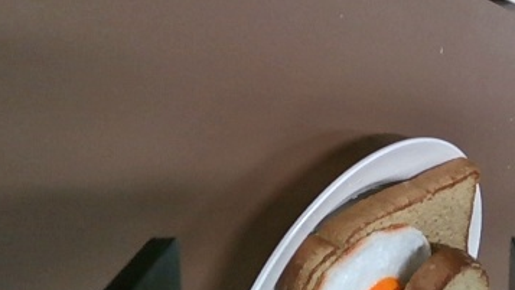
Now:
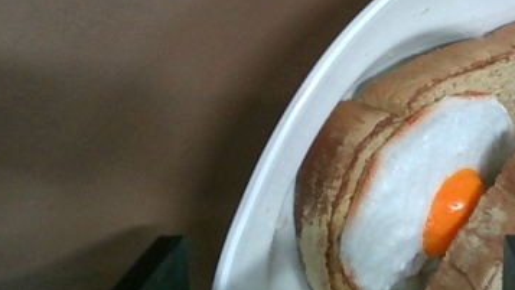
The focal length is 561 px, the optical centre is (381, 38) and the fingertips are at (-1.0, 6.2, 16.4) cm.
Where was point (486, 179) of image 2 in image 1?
[402, 282]
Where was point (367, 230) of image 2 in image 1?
out of view
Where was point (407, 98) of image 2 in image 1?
[346, 236]
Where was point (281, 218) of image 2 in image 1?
out of view
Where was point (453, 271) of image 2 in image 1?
out of view
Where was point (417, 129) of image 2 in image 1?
[352, 256]
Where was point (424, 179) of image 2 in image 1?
[356, 287]
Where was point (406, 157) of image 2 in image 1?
[343, 275]
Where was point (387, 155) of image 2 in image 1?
[330, 274]
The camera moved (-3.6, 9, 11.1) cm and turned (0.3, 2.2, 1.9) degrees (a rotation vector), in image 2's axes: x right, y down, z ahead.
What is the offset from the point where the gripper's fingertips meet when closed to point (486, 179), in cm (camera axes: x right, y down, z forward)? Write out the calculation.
In image 1: (402, 282)
Lens distortion: small
Corrected for the turn = (402, 282) rotated by (-0.3, -2.2, -1.9) degrees = (389, 285)
Disparity in y = 285 - 179 = 106 px
Pixels from centre = 285 - 38 = 247 px
Depth = (focal length * move down - pixels from centre * move ahead) / disparity = (561 * 9 - 247 * 11.1) / 106 = (5049 - 2741.7) / 106 = 2307.3 / 106 = 21.8 cm
Right of the camera = (x - centre x) * depth / focal length = (486 - 381) * 21.8 / 561 = 4.1 cm
Down from the camera = (y - centre y) * depth / focal length = (179 - 38) * 21.8 / 561 = 5.5 cm
Offset = (right, down, depth) - fingertips = (4.1, 5.5, 21.8) - (-1.0, 6.2, 16.4) = (5.1, -0.7, 5.4) cm
Is that point where the fingertips would close? no
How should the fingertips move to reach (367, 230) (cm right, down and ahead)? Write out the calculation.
In image 1: out of view, so can't triangulate
Depth by eye ~ 18.1 cm
Right of the camera = (x - centre x) * depth / focal length = (367 - 381) * 18.1 / 561 = -0.5 cm
Down from the camera = (y - centre y) * depth / focal length = (230 - 38) * 18.1 / 561 = 6.2 cm
Offset = (right, down, depth) - fingertips = (-0.5, 6.2, 18.1) - (-1.0, 6.2, 16.4) = (0.5, 0.0, 1.7) cm
Is that point where the fingertips would close? no
